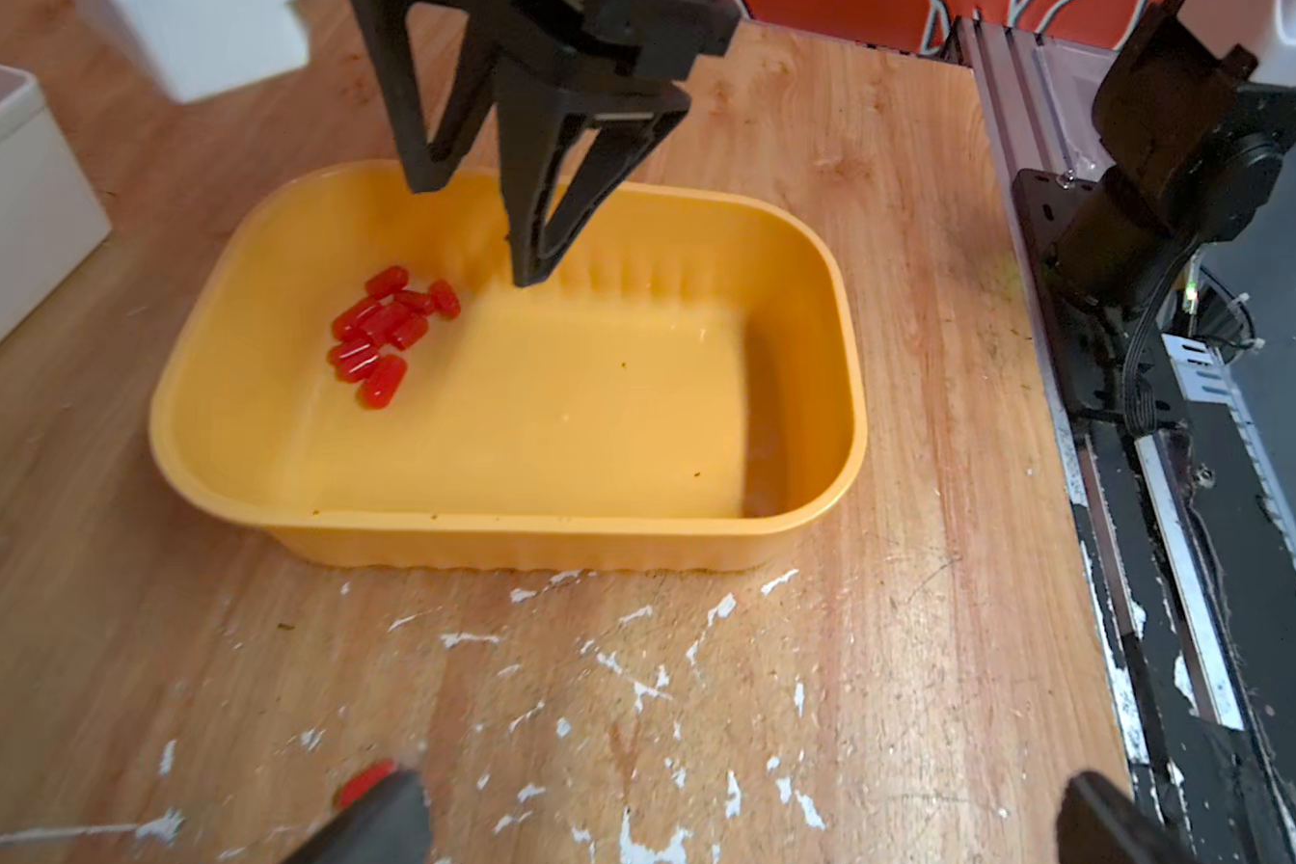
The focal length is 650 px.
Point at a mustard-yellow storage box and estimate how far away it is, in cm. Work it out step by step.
Pixel: (499, 546)
Endpoints: (169, 358), (862, 376)
Span in the image = sqrt((862 - 169)**2 + (376 - 358)**2) = 693 px
Physical span ~ 25.0 cm
Distance = focal length * physical span / span in the image = 650 * 25.0 / 693 = 23.4 cm
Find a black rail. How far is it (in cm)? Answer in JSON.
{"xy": [1179, 577], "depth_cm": 31.7}
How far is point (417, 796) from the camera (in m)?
0.095
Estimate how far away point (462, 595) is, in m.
0.257
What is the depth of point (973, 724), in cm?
26.3
